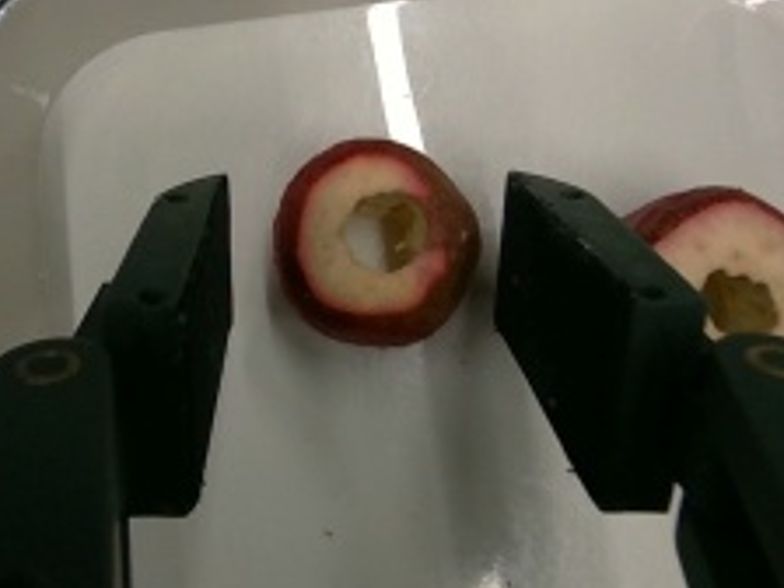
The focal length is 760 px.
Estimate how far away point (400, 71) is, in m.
0.126
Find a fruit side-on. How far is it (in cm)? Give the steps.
Position in the image: (372, 222)
Endpoints: (274, 243), (477, 243)
Apparent span = 477 - 274 = 203 px
Real span ≈ 2.7 cm
Depth = focal length · real span / apparent span = 760 · 2.7 / 203 = 10.1 cm
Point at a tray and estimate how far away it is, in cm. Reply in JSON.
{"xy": [642, 36], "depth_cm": 12.8}
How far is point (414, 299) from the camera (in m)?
0.099
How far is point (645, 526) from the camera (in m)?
0.111
